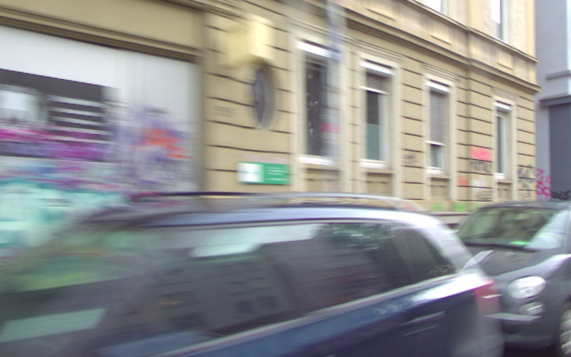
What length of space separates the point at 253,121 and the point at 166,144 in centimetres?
136

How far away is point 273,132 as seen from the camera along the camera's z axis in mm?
7435

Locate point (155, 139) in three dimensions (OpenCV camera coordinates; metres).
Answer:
(-1.70, -0.48, 6.37)

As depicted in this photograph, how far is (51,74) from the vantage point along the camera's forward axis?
5.54 m

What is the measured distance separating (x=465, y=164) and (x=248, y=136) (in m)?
6.33

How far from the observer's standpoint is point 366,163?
30.4 feet

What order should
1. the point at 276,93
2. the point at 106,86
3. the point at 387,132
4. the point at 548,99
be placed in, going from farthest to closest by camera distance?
the point at 548,99 > the point at 387,132 > the point at 276,93 > the point at 106,86

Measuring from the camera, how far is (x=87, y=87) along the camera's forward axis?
5794mm

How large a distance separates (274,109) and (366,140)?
241cm

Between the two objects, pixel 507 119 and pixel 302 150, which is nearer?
pixel 302 150

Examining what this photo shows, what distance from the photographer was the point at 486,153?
471 inches

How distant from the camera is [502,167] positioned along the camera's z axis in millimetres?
13359

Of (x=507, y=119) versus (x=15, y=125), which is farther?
(x=507, y=119)

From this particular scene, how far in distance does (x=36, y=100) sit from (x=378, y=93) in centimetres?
650

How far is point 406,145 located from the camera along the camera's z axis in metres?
9.82

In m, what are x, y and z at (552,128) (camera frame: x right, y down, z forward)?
(8.85, -1.60, 16.38)

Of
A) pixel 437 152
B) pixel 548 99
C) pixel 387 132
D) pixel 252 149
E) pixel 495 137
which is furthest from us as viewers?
pixel 548 99

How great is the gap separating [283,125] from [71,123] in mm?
3116

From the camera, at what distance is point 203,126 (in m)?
6.70

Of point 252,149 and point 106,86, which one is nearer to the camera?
point 106,86

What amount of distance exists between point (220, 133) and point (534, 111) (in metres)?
10.8

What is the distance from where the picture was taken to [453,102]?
11.2 metres

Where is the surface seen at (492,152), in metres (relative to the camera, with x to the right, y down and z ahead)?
(5.12, -0.62, 12.19)
